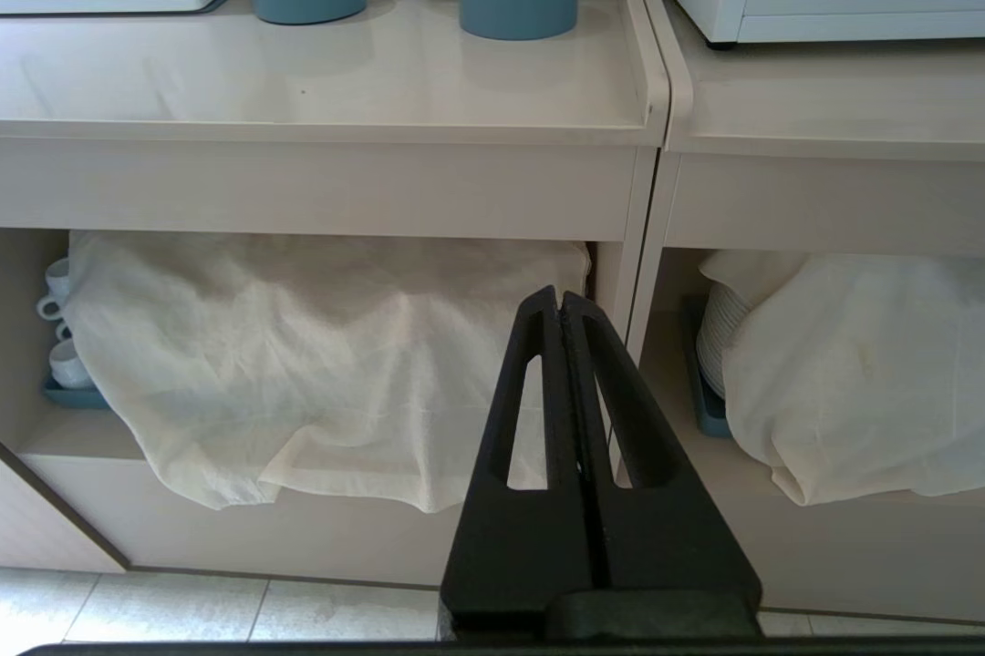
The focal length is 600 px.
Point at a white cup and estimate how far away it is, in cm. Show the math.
Position in the image: (71, 374)
Endpoints: (56, 346), (77, 388)
Span in pixels = √((77 − 56)² + (388 − 346)²) = 47 px
Actual span ≈ 6.8 cm
Distance = focal length × actual span ÷ span in pixels = 600 × 6.8 ÷ 47 = 86.8 cm
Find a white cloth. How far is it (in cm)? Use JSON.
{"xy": [294, 353], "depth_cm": 76.2}
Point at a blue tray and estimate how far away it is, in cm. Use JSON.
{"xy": [708, 402], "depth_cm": 82.7}
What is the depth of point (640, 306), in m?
0.545
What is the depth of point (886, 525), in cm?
79.3
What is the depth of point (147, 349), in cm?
79.0
